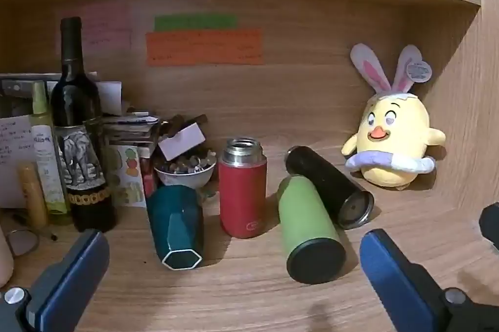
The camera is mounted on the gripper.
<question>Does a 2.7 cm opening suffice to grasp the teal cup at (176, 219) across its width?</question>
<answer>no</answer>
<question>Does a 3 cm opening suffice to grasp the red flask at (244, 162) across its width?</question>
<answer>no</answer>
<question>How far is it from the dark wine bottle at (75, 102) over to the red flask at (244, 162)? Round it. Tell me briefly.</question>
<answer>About 22 cm apart.</answer>
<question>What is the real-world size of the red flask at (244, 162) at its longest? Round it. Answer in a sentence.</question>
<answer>It's about 14 cm long.</answer>
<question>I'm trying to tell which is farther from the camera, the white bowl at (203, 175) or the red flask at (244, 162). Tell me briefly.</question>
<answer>The white bowl, I'd say.</answer>
